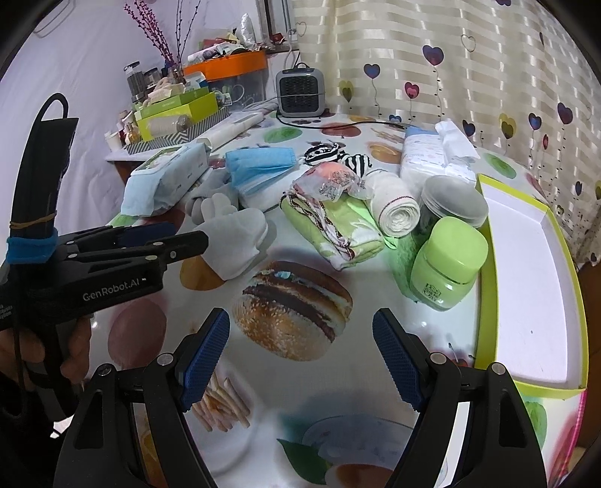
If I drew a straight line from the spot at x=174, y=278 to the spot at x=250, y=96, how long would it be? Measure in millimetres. 755 millimetres
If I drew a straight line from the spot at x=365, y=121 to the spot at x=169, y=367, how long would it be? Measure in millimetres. 566 millimetres
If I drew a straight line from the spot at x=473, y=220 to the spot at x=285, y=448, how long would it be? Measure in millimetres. 223 millimetres
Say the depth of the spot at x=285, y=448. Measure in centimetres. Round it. 11 centimetres
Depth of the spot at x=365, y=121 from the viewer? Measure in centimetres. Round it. 47 centimetres
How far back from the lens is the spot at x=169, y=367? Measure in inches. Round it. 3 inches
